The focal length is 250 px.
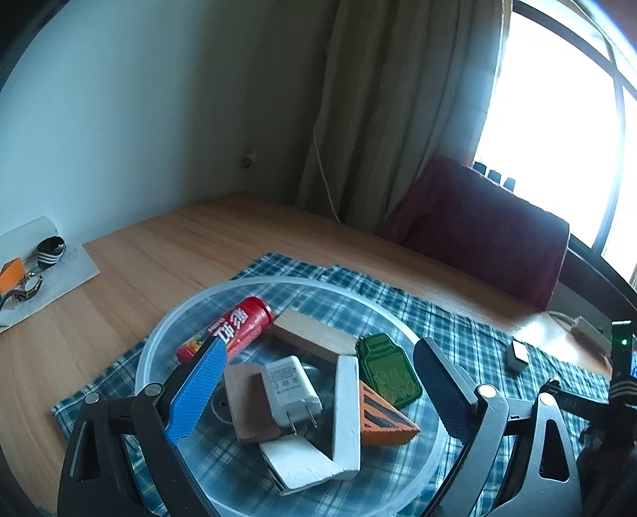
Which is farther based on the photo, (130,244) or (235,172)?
(235,172)

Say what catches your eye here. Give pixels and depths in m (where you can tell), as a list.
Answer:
- clear round plastic bowl [279,280]
- orange wedge [382,418]: 0.136 m
- wooden block [315,336]: 0.211 m
- white charger plug [291,384]: 0.146 m
- blue plaid cloth [458,326]: 0.293 m
- red candy tube [235,332]: 0.181 m

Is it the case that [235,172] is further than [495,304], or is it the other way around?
[235,172]

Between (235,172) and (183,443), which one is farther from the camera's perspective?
(235,172)

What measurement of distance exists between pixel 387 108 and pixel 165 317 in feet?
2.348

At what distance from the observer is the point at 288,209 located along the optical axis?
58.2 centimetres

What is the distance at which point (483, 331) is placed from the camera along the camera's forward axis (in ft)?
0.947

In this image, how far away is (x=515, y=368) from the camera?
8.84 inches

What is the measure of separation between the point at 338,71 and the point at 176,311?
0.761 meters

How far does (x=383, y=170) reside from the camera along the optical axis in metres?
0.627

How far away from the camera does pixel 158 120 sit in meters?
0.320

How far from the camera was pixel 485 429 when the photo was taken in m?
0.046

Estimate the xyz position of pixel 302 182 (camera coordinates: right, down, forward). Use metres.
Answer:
(-0.050, -0.269, 0.723)

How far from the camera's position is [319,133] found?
0.653m

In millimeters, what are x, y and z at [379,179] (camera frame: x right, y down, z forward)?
(170, -253, 644)

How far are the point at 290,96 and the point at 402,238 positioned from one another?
0.520 m

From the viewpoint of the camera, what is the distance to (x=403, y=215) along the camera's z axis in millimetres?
602

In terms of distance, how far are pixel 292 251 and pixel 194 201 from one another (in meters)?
0.290
